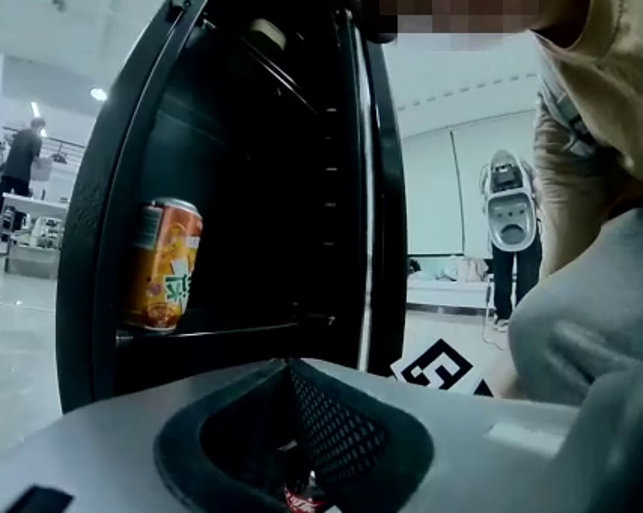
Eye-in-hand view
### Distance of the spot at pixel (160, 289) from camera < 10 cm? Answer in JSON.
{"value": false}

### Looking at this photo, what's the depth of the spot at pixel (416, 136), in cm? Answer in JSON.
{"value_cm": 326.4}

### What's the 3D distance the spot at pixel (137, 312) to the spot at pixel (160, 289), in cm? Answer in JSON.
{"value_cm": 3.0}

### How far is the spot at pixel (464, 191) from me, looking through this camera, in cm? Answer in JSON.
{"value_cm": 289.0}

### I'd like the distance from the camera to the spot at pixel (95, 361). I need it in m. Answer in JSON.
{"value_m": 0.093}

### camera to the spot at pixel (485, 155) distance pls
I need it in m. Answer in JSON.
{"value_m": 2.716}

